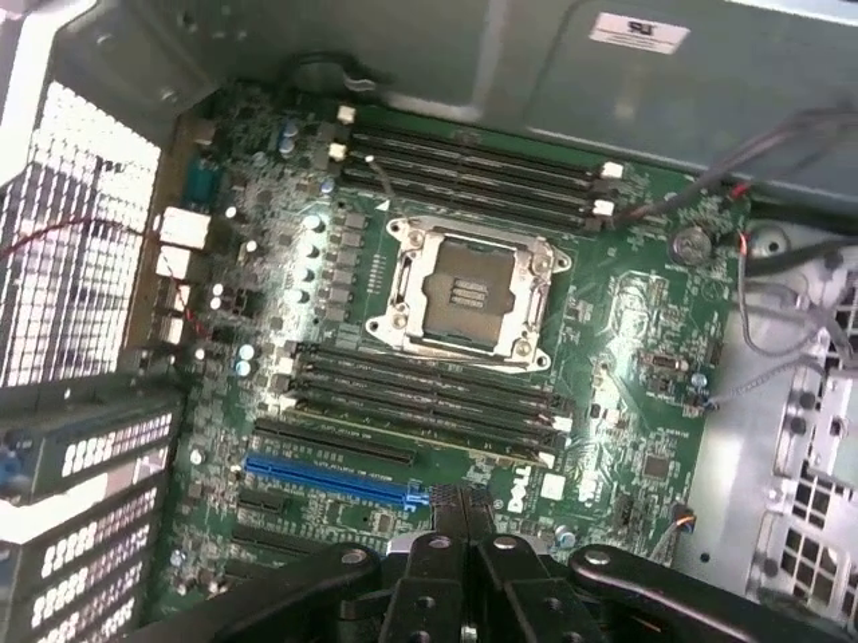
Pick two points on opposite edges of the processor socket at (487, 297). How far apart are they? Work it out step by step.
True size ≈ 8.4 cm
Endpoints: (394, 280), (545, 309)
Apparent size = √((545 - 394)² + (309 - 280)²) = 154 px
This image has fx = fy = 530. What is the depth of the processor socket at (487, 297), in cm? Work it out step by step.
Distance from the camera = focal length · true size / apparent size = 530 · 8.4 / 154 = 28.9 cm
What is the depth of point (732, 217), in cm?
29.2
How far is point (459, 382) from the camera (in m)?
0.290
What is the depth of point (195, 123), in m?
0.272
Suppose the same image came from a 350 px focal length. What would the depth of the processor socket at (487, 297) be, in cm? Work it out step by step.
Distance from the camera = focal length · true size / apparent size = 350 · 8.4 / 154 = 19.1 cm
